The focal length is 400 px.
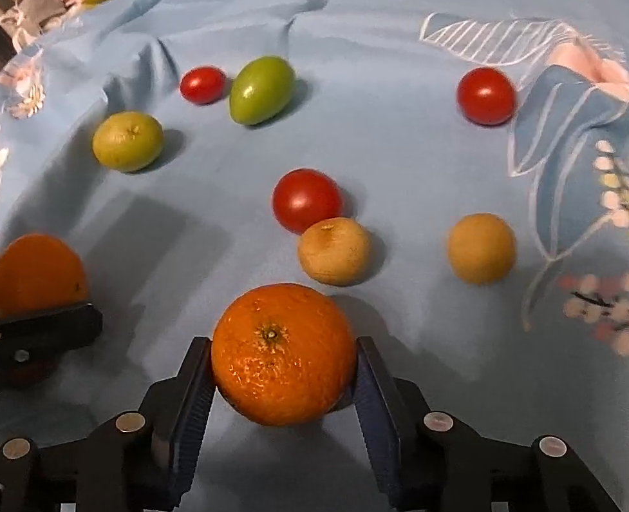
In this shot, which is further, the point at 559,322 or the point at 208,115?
the point at 208,115

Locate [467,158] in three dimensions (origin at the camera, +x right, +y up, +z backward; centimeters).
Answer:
(7.5, 4.7, -17.8)

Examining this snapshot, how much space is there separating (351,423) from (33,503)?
0.10 metres

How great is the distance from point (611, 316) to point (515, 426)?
0.152ft

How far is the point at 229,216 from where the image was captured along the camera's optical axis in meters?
0.18

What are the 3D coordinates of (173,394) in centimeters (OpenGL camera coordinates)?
(-3.3, -3.3, -8.6)

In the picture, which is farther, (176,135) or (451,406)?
(176,135)

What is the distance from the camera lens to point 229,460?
0.389 feet

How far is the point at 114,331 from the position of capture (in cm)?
15.4

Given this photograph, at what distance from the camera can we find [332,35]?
8.57 inches

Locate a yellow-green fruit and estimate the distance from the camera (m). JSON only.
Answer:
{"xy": [128, 139], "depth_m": 0.192}

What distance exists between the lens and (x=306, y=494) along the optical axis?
0.11 meters

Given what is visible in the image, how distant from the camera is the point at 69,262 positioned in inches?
5.59

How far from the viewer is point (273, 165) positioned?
0.640ft

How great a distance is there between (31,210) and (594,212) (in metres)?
0.26

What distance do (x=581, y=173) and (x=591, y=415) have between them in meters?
0.09

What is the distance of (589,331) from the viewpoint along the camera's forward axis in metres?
0.10

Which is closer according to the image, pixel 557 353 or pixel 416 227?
pixel 557 353

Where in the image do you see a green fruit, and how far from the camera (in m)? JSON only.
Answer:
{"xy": [261, 88], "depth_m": 0.197}
